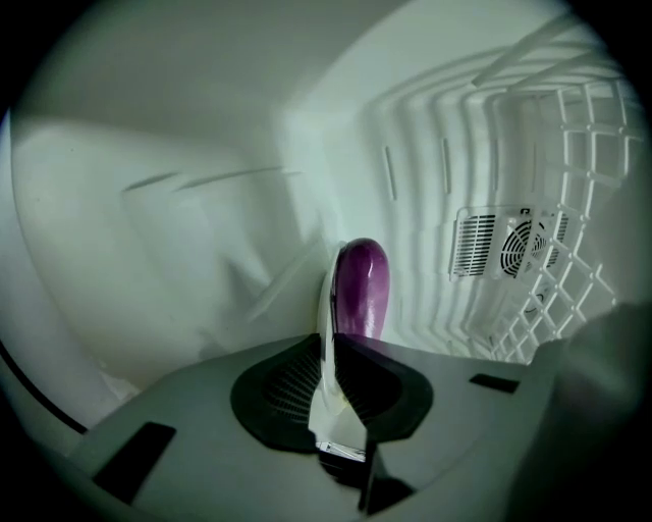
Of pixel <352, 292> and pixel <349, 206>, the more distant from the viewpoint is pixel <349, 206>.
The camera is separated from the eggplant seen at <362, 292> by 127 mm.
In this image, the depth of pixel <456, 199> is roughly 136 mm.
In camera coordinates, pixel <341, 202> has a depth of 183 mm.
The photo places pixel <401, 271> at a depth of 209 mm.
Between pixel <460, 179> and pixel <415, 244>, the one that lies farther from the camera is pixel <415, 244>.
